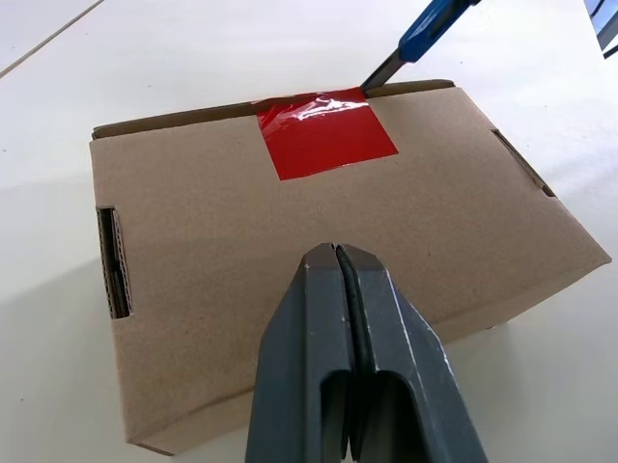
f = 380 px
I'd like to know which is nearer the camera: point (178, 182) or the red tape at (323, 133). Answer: point (178, 182)
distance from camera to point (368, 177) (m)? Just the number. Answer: 0.129
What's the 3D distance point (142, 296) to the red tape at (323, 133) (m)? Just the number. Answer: 0.084
